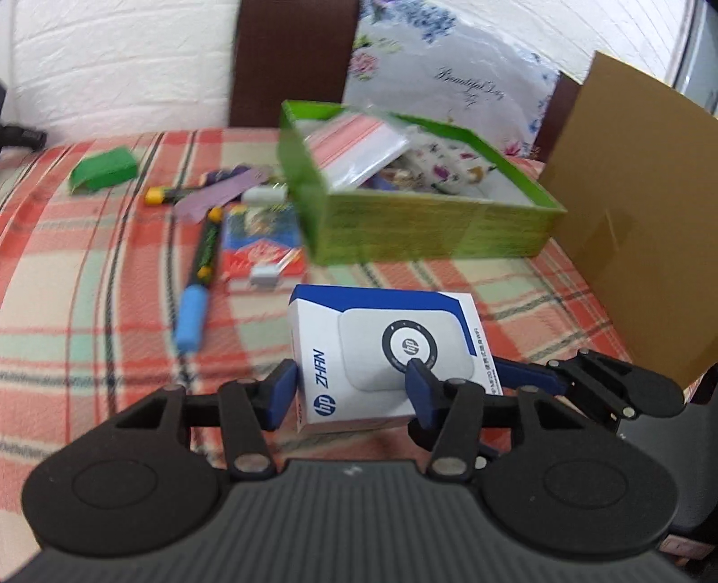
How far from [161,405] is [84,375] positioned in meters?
0.13

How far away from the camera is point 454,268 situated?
29.8 cm

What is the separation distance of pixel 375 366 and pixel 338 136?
0.26 metres

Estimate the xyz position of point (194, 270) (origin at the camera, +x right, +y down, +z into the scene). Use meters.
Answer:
(-0.106, -0.014, 0.213)

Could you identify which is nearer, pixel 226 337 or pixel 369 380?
pixel 369 380

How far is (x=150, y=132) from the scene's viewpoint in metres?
0.40

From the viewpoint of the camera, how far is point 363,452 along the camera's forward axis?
0.17 meters

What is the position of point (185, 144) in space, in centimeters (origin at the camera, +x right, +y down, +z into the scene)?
(-21.2, -18.8, 36.6)

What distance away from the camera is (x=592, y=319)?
29.6 cm

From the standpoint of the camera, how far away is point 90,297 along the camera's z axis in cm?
18.6

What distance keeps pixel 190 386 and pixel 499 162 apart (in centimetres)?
42.7

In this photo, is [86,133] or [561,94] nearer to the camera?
[86,133]

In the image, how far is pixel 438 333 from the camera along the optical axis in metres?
0.17

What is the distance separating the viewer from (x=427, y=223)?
25.7 cm

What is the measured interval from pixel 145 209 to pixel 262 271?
0.15 metres

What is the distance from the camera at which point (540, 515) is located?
42 mm

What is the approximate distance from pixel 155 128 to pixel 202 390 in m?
0.43

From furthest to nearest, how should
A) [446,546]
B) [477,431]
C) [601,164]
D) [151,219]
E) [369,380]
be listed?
[601,164] → [151,219] → [369,380] → [477,431] → [446,546]

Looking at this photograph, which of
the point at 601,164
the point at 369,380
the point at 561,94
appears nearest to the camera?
the point at 369,380

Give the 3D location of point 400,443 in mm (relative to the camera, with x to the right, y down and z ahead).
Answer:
(29, 87, 175)

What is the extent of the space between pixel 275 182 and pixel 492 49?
0.48 m

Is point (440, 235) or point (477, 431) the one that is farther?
point (440, 235)

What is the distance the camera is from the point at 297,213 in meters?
0.30
